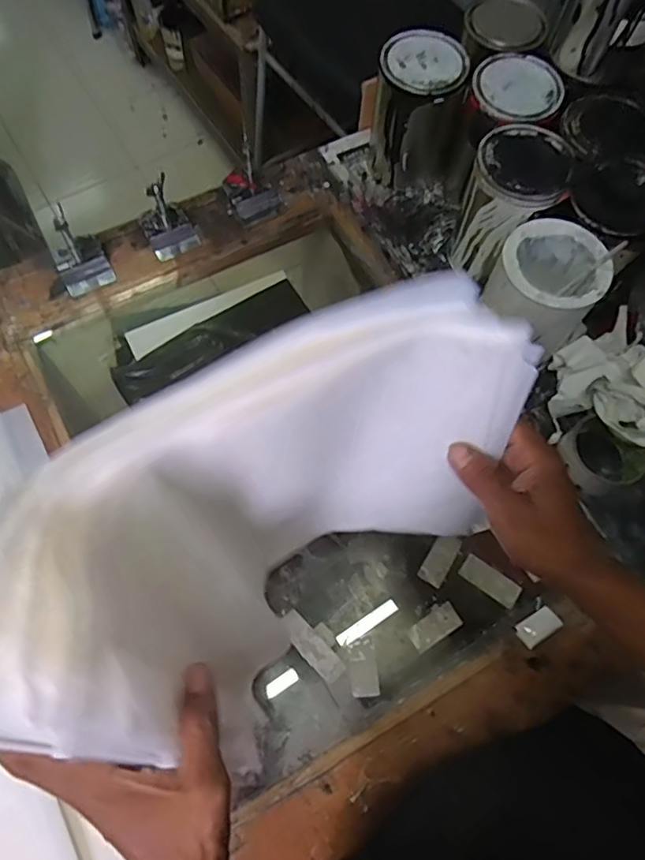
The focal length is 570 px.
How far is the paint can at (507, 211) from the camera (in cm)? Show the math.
Opposite edges: (525, 123), (481, 284)
Real span ≈ 20.0 cm
Span in pixels = √((525 - 481)² + (284 - 123)²) = 167 px
Distance = focal length × real span / span in pixels = 570 × 20.0 / 167 = 68.3 cm
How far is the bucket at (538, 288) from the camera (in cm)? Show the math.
Opposite edges: (579, 225), (504, 317)
Real span ≈ 13.2 cm
Span in pixels = √((579 - 504)² + (317 - 225)²) = 119 px
Distance = focal length × real span / span in pixels = 570 × 13.2 / 119 = 63.2 cm
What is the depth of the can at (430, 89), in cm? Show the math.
Opposite edges: (428, 28), (412, 177)
Real span ≈ 19.6 cm
Span in pixels = √((428 - 412)² + (177 - 28)²) = 150 px
Distance = focal length × real span / span in pixels = 570 × 19.6 / 150 = 74.5 cm
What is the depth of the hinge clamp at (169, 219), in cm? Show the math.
Opposite edges: (148, 186), (186, 252)
Real span ≈ 9.8 cm
Span in pixels = √((186 - 148)² + (252 - 186)²) = 76 px
Distance = focal length × real span / span in pixels = 570 × 9.8 / 76 = 73.5 cm
